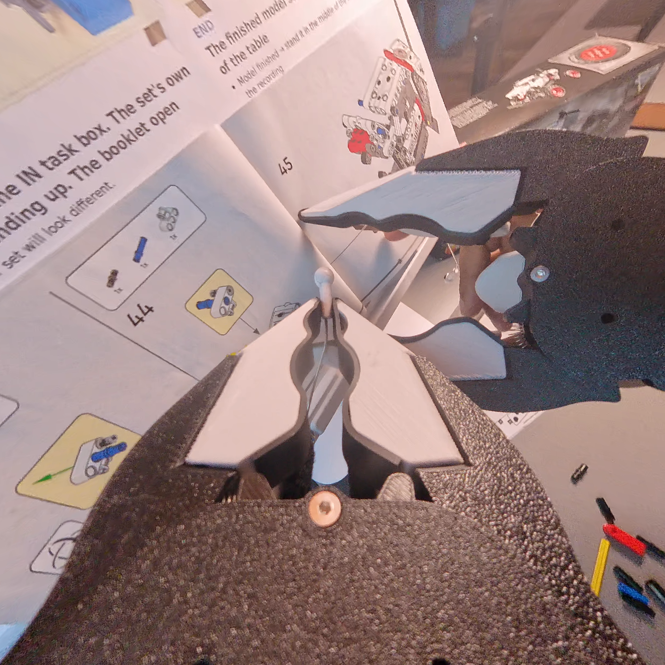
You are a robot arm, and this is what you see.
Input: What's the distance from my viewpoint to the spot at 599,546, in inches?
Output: approx. 8.6 in
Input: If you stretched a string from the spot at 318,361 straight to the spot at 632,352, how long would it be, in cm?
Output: approx. 12.4 cm
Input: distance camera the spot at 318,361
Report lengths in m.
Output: approx. 0.155 m
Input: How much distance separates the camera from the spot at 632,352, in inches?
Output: approx. 3.6 in
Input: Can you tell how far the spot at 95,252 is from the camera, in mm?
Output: approx. 102 mm
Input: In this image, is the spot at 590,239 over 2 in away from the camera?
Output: yes
